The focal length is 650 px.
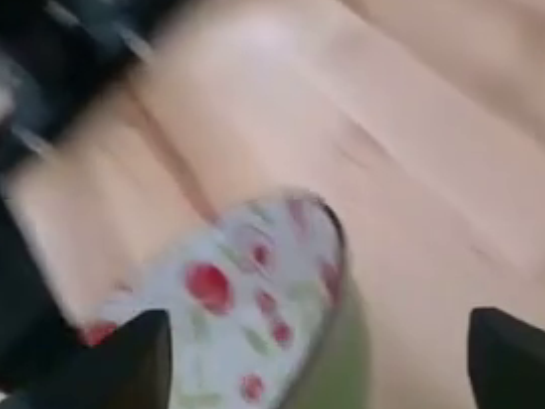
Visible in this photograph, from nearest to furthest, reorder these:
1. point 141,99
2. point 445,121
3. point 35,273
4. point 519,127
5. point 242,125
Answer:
point 35,273 < point 519,127 < point 445,121 < point 242,125 < point 141,99

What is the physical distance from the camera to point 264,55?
41.4 centimetres

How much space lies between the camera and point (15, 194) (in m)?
0.510

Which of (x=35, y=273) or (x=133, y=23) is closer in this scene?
(x=35, y=273)

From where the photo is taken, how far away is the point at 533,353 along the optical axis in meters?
0.085

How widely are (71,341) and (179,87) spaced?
27.4 centimetres

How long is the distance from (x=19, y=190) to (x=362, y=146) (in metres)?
0.309

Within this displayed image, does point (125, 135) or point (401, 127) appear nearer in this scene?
point (401, 127)

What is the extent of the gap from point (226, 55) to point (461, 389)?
290 millimetres

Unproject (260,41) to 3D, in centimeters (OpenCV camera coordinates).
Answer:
(-0.8, -10.5, 42.8)

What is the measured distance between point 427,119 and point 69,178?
277 mm

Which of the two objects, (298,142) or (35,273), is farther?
(298,142)

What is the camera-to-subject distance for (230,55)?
43.8cm

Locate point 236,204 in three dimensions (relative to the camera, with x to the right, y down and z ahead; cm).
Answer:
(-1.9, 0.0, 34.8)

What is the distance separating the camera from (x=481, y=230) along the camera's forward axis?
254mm

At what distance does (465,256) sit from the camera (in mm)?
252

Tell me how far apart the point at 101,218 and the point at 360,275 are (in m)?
0.206

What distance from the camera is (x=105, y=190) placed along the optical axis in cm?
43.4

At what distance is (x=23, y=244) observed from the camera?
0.688 feet

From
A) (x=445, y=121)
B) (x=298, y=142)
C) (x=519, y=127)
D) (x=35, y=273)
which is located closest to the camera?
(x=35, y=273)

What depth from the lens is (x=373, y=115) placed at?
0.327 m

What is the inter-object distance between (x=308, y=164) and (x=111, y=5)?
275mm

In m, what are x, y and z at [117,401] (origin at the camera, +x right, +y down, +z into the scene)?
(-0.019, 0.024, 0.077)
